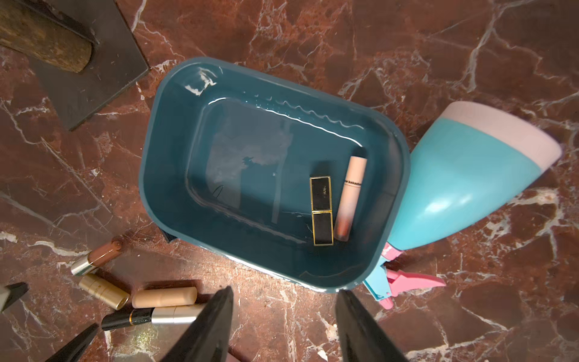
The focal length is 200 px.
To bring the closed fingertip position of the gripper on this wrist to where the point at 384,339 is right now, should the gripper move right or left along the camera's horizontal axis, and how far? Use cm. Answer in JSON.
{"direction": "right", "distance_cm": 3.1}

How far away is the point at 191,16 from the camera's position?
249mm

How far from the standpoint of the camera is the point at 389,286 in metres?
0.237

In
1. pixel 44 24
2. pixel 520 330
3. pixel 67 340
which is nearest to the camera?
pixel 44 24

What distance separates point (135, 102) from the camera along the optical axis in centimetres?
26.8

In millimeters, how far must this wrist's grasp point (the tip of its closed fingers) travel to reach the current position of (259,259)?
117

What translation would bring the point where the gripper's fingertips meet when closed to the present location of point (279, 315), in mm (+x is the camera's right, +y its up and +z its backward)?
(-5, -117, -180)

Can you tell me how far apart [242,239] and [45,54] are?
28.9cm

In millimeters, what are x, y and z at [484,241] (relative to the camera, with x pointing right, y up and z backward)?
(237, -65, -239)

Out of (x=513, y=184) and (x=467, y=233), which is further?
(x=467, y=233)

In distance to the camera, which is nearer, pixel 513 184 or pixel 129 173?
pixel 513 184

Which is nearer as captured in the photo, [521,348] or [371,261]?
[371,261]

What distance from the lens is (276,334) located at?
10.95 inches

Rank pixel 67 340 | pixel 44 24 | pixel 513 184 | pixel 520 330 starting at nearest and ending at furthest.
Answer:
pixel 513 184 → pixel 44 24 → pixel 520 330 → pixel 67 340

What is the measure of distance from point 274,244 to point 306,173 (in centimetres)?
8.8

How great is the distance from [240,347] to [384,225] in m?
0.255

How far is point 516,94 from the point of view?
8.69 inches

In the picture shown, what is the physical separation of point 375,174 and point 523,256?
19.6 cm

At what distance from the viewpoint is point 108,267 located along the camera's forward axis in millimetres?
298

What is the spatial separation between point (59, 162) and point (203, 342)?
1.235 ft

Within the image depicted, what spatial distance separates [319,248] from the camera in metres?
0.247

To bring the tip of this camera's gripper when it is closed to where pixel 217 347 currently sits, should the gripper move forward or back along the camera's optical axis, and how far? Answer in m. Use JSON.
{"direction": "back", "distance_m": 0.019}

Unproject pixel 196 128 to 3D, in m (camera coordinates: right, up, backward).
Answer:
(-0.107, 0.061, -0.252)

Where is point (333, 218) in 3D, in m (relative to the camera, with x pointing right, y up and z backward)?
(0.062, -0.041, -0.246)

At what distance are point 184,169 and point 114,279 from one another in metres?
0.197

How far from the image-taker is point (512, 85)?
221 mm

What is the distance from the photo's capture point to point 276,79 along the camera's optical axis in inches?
7.13
